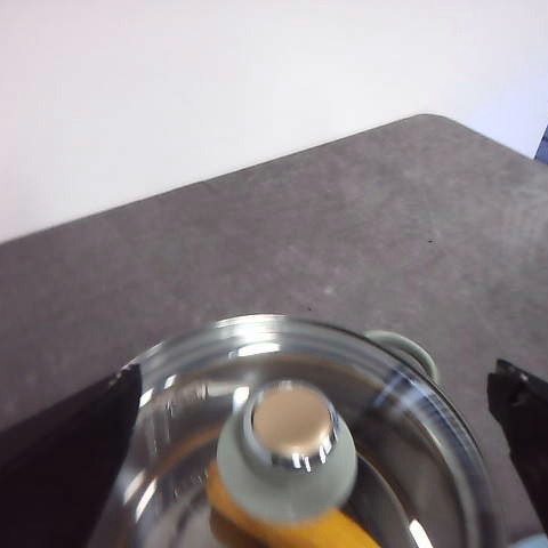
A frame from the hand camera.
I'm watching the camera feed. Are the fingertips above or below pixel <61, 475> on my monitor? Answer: above
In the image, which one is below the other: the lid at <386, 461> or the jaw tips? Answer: the lid at <386, 461>
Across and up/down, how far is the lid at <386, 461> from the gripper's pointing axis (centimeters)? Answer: right: 4.9 cm, then down: 18.3 cm
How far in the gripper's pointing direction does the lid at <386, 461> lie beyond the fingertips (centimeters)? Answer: 18.5 cm
